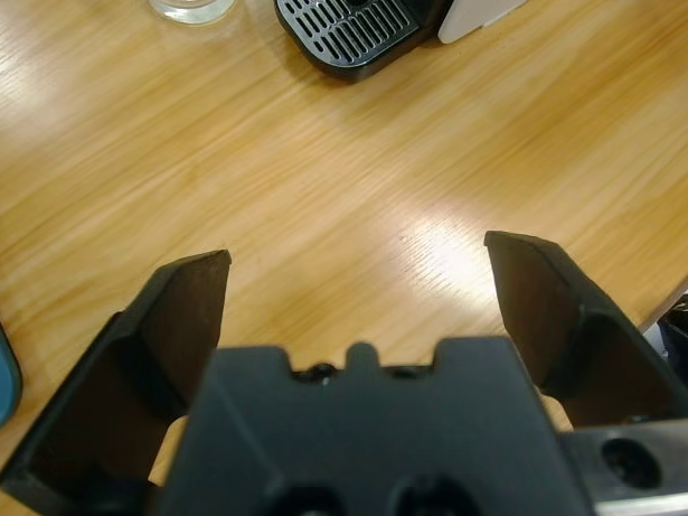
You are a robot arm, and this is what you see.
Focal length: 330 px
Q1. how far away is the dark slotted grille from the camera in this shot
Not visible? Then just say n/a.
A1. 0.227 meters

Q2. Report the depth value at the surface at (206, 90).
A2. 0.236 meters

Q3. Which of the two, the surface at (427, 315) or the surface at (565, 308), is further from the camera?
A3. The surface at (427, 315)

